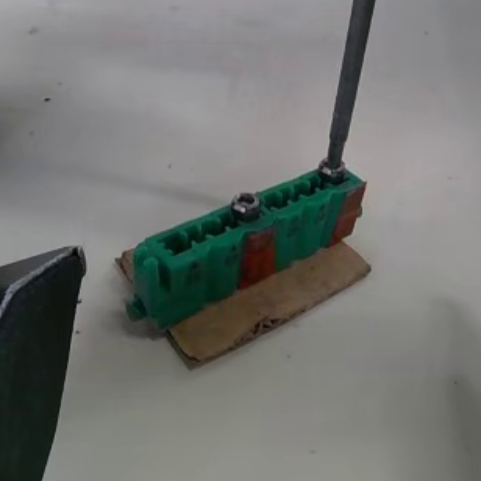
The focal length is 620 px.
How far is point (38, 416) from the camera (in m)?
0.081
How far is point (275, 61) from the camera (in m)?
0.183
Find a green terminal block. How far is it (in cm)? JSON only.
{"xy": [191, 266], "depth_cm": 10.1}
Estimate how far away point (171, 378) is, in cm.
10.5
